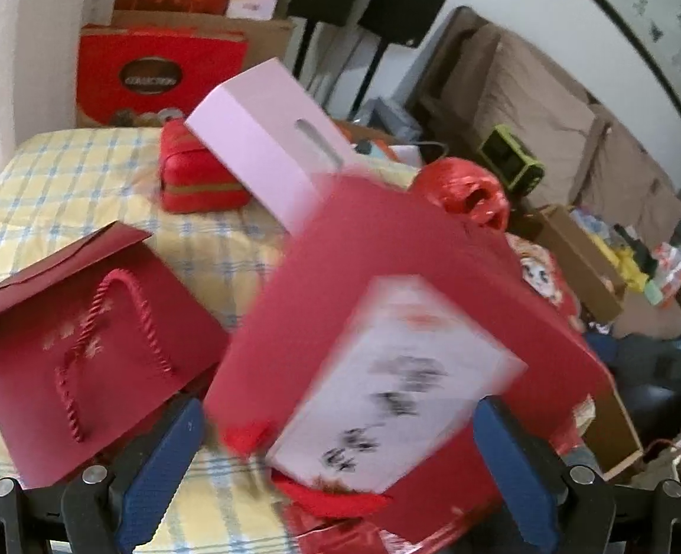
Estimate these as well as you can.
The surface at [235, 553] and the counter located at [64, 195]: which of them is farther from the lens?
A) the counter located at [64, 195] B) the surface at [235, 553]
A) the counter located at [64, 195]
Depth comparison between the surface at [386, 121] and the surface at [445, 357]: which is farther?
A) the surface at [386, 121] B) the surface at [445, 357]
A) the surface at [386, 121]
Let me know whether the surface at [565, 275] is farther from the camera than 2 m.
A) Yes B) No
B) No
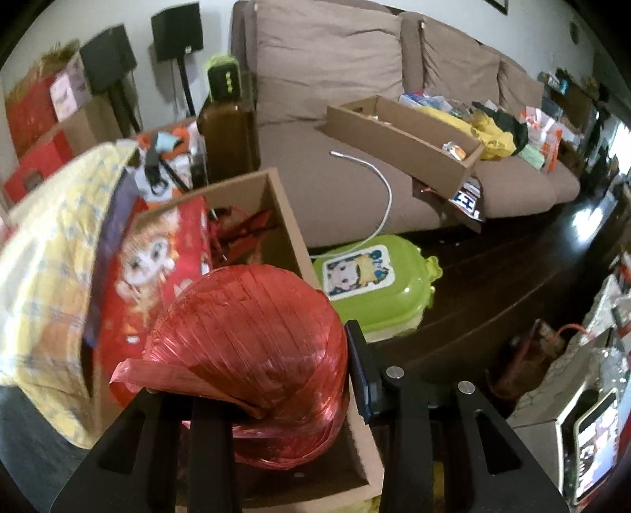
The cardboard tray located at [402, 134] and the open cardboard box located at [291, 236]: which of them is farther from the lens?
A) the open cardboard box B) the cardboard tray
B) the cardboard tray
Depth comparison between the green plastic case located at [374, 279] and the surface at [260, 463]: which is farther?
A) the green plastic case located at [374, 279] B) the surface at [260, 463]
A) the green plastic case located at [374, 279]
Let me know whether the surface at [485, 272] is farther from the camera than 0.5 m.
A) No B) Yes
B) Yes
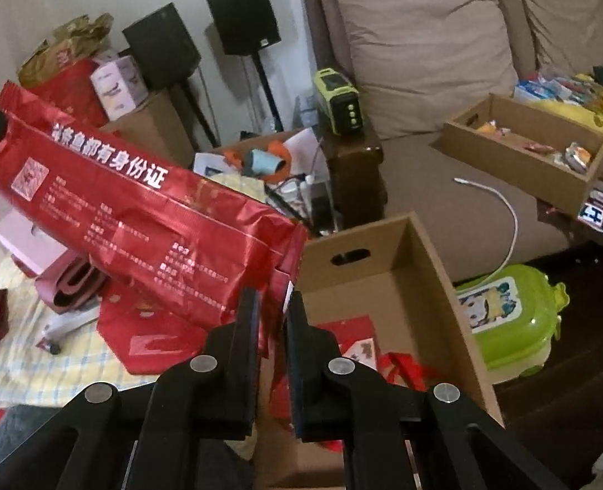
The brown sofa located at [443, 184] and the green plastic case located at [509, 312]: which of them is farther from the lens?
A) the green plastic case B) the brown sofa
B) the brown sofa
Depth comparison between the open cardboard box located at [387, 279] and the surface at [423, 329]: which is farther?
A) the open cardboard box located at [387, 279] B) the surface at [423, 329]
A) the open cardboard box located at [387, 279]
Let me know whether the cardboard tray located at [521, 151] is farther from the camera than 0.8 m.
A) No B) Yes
A) No
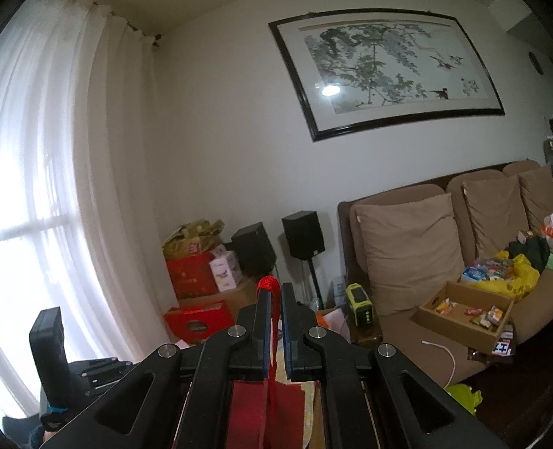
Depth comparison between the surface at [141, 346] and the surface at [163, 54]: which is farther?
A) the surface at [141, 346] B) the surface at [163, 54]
B) the surface at [163, 54]
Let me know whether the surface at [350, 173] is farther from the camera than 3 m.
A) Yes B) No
B) No
